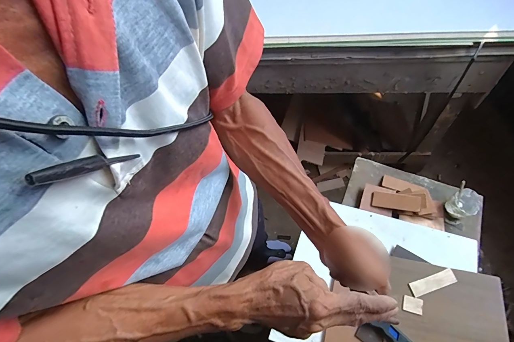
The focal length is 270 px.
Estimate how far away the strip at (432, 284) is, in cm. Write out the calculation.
Endpoints: (411, 291), (454, 274)
Physical size ≈ 10.0 cm
Size in pixels = √((454 − 411)² + (291 − 274)²) = 46 px
Distance from the camera = focal length × physical size ÷ size in pixels = 270 × 10.0 ÷ 46 = 58.7 cm
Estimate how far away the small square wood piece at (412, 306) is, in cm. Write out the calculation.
Endpoints: (402, 302), (422, 307)
Physical size ≈ 4.3 cm
Size in pixels = √((422 − 402)² + (307 − 302)²) = 21 px
Distance from the camera = focal length × physical size ÷ size in pixels = 270 × 4.3 ÷ 21 = 55.3 cm
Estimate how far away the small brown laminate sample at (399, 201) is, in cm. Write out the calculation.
Endpoints: (371, 198), (421, 204)
Physical size ≈ 12.6 cm
Size in pixels = √((421 − 371)² + (204 − 198)²) = 50 px
Distance from the camera = focal length × physical size ÷ size in pixels = 270 × 12.6 ÷ 50 = 68.0 cm
